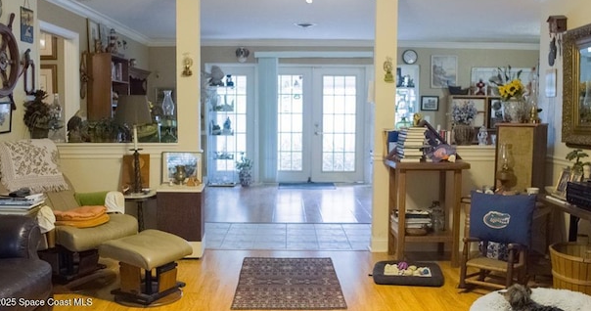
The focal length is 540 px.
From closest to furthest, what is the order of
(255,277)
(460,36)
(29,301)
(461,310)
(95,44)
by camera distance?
1. (29,301)
2. (461,310)
3. (255,277)
4. (95,44)
5. (460,36)

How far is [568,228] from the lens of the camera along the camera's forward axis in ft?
13.4

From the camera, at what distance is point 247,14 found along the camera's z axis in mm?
5997

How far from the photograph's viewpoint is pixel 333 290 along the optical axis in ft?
11.9

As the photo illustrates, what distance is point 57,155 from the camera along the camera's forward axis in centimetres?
427

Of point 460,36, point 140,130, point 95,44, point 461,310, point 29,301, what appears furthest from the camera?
point 460,36

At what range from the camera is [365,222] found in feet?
18.9

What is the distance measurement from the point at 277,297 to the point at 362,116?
18.0 feet

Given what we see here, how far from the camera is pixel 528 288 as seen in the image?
2750 millimetres

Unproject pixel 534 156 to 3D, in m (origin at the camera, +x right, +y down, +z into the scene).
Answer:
(1.85, 0.01, 4.15)

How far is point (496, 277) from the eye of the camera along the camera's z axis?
388 cm

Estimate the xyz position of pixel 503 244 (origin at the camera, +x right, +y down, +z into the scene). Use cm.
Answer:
(138, 59, 358)

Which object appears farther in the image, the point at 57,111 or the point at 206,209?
the point at 206,209

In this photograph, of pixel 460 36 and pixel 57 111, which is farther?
pixel 460 36

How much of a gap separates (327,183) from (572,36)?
5062mm

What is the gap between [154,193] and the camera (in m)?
4.42

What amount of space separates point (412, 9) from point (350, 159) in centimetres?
354

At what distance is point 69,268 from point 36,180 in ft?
2.49

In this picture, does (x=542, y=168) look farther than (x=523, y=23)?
No

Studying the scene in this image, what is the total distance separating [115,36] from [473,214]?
15.7ft

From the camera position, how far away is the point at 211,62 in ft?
27.7

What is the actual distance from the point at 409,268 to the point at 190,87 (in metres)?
2.23

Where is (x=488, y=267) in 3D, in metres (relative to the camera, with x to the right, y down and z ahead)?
(1.25, 0.72, 3.48)
